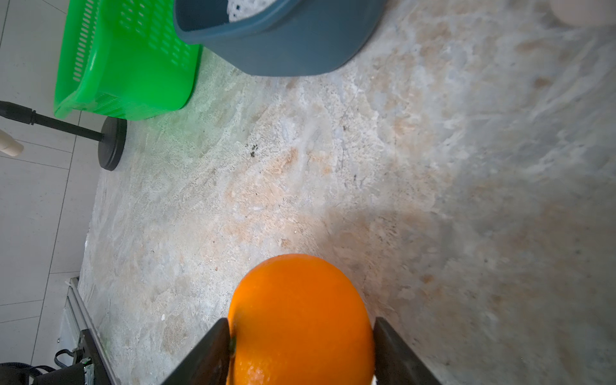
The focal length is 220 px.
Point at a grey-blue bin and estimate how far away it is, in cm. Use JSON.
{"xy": [302, 38], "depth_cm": 12.2}
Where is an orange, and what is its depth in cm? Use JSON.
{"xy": [300, 326], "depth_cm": 7.7}
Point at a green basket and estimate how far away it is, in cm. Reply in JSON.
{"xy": [127, 67], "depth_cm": 21.8}
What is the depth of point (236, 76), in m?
0.230
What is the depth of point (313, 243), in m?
0.152
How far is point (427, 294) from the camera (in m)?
0.109
